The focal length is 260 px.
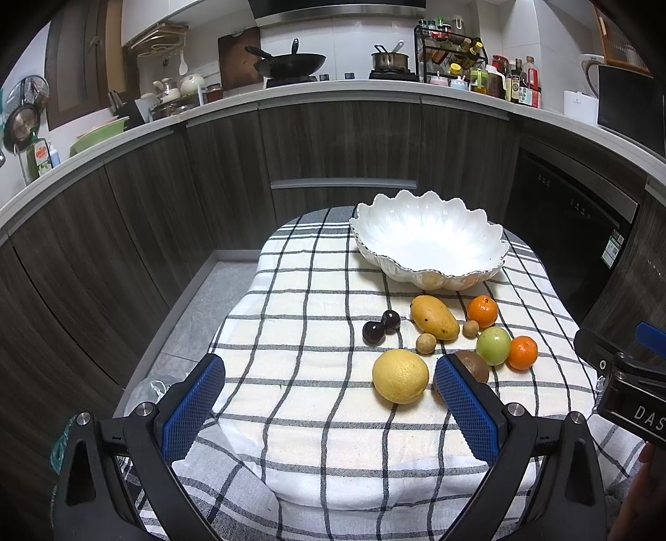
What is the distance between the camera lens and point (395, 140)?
0.801 m

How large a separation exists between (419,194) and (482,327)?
75.5 centimetres

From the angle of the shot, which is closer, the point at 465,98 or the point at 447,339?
the point at 447,339

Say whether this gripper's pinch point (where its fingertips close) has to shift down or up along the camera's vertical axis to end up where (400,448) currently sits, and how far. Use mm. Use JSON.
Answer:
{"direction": "down", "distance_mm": 129}

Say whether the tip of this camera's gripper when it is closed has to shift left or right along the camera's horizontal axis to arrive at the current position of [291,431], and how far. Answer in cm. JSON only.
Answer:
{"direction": "left", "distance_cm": 4.0}

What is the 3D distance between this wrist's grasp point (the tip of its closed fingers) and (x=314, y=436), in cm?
15.5

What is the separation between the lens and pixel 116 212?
0.593 m

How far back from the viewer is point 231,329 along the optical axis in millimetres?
343

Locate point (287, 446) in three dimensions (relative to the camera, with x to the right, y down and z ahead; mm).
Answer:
(-44, 165, 218)

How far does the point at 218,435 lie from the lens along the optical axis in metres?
0.215

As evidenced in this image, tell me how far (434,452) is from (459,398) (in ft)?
0.593

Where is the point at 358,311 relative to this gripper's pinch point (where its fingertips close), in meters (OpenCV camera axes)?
(0.041, 0.005, 0.229)

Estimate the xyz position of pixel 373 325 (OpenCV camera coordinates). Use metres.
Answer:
(0.054, 0.052, 0.311)

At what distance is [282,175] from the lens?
0.949 meters

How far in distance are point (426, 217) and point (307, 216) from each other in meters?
0.275

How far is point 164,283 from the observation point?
2.891 ft

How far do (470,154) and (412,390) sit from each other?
925 millimetres

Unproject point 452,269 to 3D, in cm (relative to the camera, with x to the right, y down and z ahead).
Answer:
(21.2, -2.4, 40.9)

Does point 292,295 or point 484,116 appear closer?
point 292,295

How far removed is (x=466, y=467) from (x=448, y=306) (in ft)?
0.768

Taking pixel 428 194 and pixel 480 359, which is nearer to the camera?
pixel 480 359

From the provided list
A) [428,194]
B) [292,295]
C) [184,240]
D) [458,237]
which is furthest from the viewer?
[184,240]

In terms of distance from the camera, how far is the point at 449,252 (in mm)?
446

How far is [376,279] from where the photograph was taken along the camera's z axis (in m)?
0.411

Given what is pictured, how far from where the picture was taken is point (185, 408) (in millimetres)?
68

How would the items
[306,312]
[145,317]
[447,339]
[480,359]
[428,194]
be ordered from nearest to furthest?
[480,359] → [447,339] → [306,312] → [428,194] → [145,317]

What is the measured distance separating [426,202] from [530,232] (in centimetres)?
52.6
